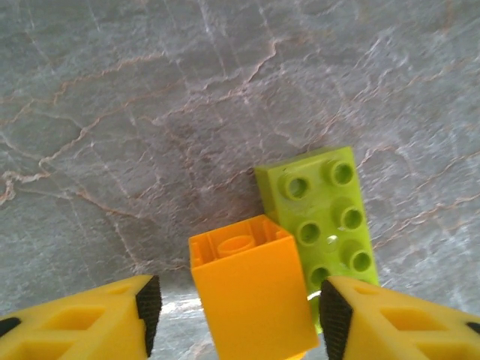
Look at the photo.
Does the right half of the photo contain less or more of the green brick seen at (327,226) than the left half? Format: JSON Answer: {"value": "more"}
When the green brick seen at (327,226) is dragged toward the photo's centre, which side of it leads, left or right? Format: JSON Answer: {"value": "left"}
